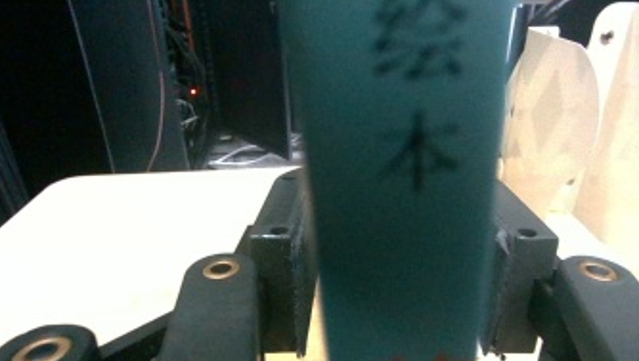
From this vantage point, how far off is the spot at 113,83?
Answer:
1.288 m.
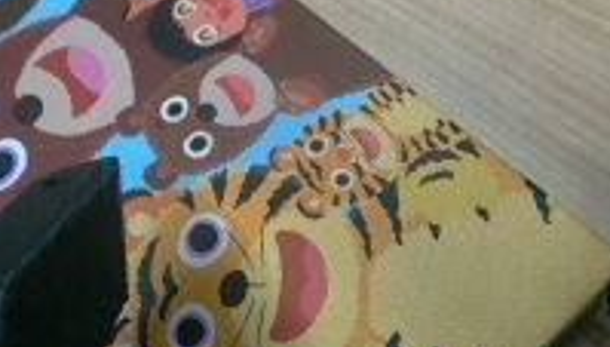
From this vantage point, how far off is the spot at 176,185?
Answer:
0.120 m.
